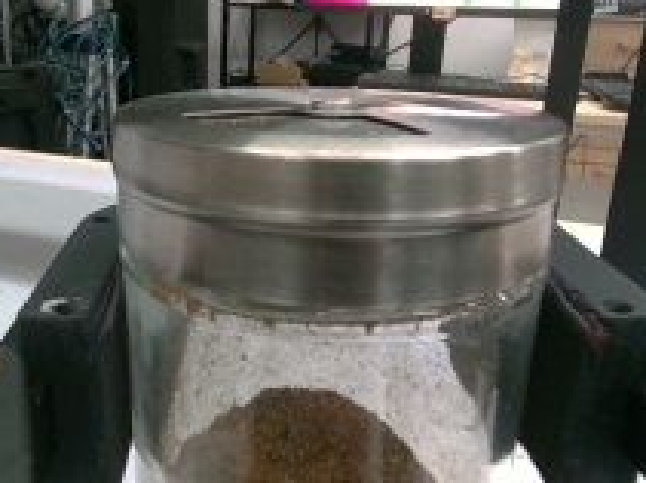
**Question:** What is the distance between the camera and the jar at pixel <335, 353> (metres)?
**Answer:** Approximately 0.057 metres.

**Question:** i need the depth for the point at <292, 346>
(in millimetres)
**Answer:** Estimated at 57 millimetres.

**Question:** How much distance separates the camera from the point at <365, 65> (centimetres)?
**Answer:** Maybe 293.1 centimetres.

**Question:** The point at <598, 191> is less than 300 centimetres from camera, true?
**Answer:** yes

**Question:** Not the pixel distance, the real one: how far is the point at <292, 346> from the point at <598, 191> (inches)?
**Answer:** I get 62.8 inches.

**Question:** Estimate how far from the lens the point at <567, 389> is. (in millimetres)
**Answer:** The depth is 74 millimetres.

